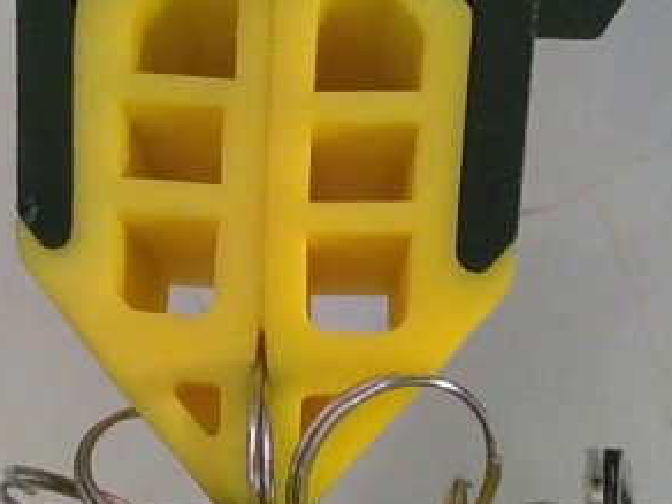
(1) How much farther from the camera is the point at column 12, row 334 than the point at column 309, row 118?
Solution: 8.7 in
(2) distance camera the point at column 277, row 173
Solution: 3.5 in
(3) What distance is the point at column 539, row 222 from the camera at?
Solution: 11.9 in
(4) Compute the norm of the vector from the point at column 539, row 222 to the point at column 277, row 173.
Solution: 8.8 in
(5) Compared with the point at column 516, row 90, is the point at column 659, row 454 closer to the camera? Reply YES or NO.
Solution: NO
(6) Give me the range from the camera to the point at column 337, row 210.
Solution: 3.6 in
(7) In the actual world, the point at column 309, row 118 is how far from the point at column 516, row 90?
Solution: 0.8 in
